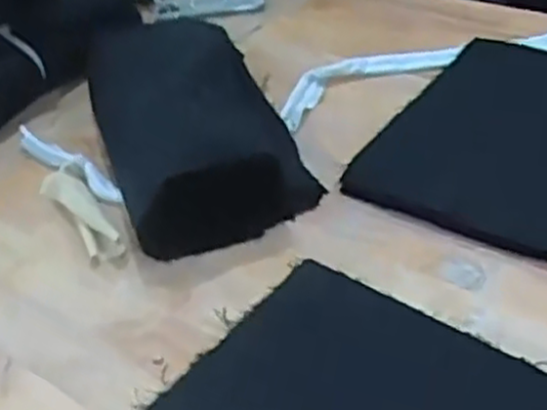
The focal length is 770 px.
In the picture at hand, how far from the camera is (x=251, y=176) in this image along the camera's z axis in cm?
65.3

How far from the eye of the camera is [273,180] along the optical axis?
667 mm

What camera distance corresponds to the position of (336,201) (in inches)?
27.87

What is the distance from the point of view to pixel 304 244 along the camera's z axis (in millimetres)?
650

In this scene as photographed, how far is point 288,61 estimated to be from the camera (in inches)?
37.66

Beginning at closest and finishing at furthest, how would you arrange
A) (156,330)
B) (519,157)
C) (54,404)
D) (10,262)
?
(54,404)
(156,330)
(10,262)
(519,157)

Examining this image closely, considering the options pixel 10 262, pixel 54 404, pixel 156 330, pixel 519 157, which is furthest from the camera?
pixel 519 157

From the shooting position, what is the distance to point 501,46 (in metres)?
0.89

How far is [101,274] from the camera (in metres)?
0.66

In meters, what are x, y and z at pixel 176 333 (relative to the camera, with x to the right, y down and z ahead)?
(-0.075, 0.099, 0.594)

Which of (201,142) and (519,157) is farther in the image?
(519,157)

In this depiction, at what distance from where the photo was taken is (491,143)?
85.6cm

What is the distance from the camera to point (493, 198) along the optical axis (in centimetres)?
89.5

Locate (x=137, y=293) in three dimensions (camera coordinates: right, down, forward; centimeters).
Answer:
(-11.1, 7.2, 63.0)

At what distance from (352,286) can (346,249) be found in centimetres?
4.2

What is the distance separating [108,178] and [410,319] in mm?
356

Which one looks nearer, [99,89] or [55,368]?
[55,368]

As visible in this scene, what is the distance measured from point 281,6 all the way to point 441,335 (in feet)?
2.27

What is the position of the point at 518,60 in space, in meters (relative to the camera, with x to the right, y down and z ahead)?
(0.279, -0.165, 0.879)

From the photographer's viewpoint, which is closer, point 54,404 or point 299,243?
point 54,404

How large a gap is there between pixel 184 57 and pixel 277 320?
0.40 metres

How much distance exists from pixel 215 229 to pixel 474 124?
0.35m

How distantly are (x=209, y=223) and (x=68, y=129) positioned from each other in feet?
1.08
